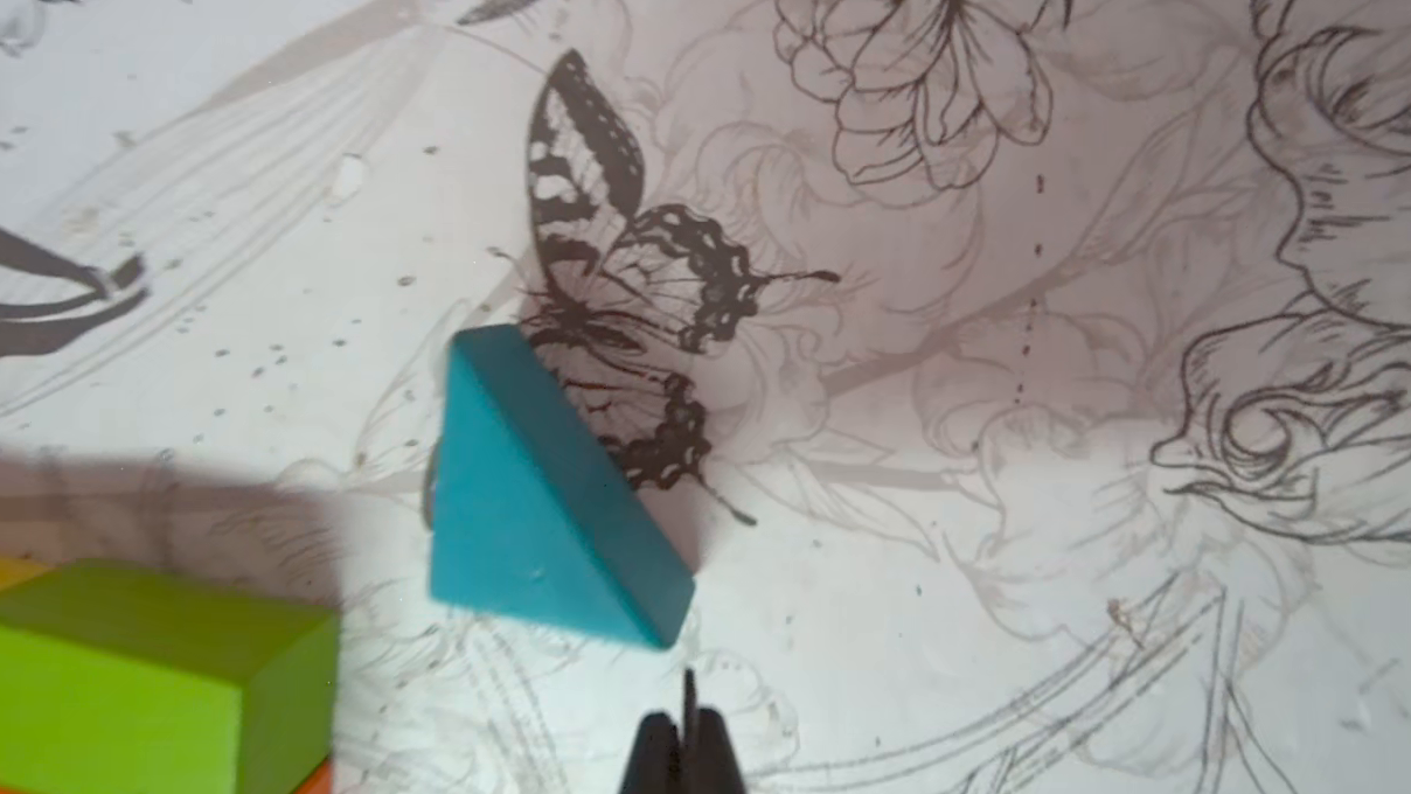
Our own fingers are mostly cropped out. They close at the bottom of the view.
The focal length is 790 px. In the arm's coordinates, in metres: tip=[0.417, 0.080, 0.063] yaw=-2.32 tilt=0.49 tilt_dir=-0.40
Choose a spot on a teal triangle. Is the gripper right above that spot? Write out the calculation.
Teal triangle: pixel (553, 550)
Spot straight below the gripper: (735, 592)
Error right in the image ≈ -0.025 m
Error up in the image ≈ 0.015 m
Image right, in the arm's axes = (cos(yaw), sin(yaw)) = (cos(-2.32), sin(-2.32)) = (-0.681, -0.732)
Image up, in the arm's axes = (-sin(yaw), cos(yaw)) = (0.732, -0.681)
Move = error right × image right + error up × image up = -0.025 × (-0.681, -0.732) + 0.015 × (0.732, -0.681) = (0.028, 0.008) m
New position = tip + move = (0.417, 0.080) + (0.028, 0.008) = (0.445, 0.088) m
Distance to move = √(0.028² + 0.008²) = 0.029 m
Lined up (within 0.02 m)? 0.029 ≥ 0.02, so no
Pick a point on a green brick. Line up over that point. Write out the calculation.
Green brick: pixel (140, 691)
Spot straight below the gripper: (735, 592)
Error right in the image ≈ -0.102 m
Error up in the image ≈ -0.014 m
Image right, in the arm's axes = (cos(yaw), sin(yaw)) = (cos(-2.32), sin(-2.32)) = (-0.681, -0.732)
Image up, in the arm's axes = (-sin(yaw), cos(yaw)) = (0.732, -0.681)
Move = error right × image right + error up × image up = -0.102 × (-0.681, -0.732) + (-0.014) × (0.732, -0.681) = (0.059, 0.084) m
New position = tip + move = (0.417, 0.080) + (0.059, 0.084) = (0.476, 0.164) m
Distance to move = √(0.059² + 0.084²) = 0.103 m
Lined up before moving (within 0.02 m)? 0.103 ≥ 0.02, so no
